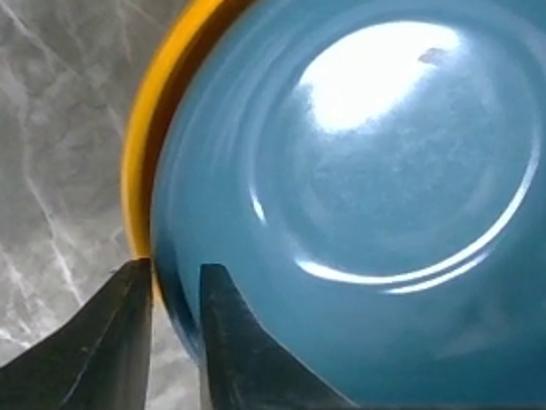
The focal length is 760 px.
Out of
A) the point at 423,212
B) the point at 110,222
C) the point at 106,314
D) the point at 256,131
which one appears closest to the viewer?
the point at 106,314

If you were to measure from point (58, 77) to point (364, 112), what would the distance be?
2.91 inches

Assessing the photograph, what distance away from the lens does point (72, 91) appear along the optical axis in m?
0.183

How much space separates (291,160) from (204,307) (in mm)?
62

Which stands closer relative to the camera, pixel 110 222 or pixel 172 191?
pixel 172 191

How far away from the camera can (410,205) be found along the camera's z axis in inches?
7.24

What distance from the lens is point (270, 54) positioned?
15.0 cm

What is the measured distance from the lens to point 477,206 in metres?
0.186

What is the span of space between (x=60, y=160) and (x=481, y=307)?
0.367 ft

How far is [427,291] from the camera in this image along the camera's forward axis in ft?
0.623

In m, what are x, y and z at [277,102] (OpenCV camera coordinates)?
(0.001, -0.022, 0.163)

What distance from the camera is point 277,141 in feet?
0.554

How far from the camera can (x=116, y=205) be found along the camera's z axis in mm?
206

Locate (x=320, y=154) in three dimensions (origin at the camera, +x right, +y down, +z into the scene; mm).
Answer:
(10, -11, 174)

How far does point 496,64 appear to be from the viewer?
16.8cm

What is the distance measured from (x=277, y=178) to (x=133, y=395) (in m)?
0.068

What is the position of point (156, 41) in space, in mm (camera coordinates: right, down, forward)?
(-28, -39, 180)

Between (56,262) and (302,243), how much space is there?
0.077 meters

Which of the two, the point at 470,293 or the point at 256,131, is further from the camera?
the point at 470,293

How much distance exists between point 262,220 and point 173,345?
0.277 ft

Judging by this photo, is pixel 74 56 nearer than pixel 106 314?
No

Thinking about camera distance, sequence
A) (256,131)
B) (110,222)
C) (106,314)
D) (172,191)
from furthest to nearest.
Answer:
(110,222) → (256,131) → (172,191) → (106,314)

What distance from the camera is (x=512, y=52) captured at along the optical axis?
0.543ft
